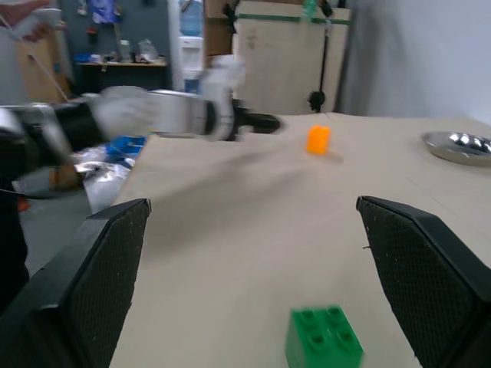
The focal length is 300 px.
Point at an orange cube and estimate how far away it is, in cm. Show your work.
Location: (318, 138)
Edge pixels: (307, 138), (328, 141)
Span in the image = √((328 − 307)² + (141 − 138)²) = 21 px
Actual span ≈ 3.8 cm
Distance from the camera = focal length × actual span ÷ span in the image = 300 × 3.8 ÷ 21 = 54.3 cm
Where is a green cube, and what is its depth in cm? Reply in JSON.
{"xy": [324, 339], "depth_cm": 16.8}
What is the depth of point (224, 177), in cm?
47.2
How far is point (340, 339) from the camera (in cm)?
16.7
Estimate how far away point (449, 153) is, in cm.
52.7
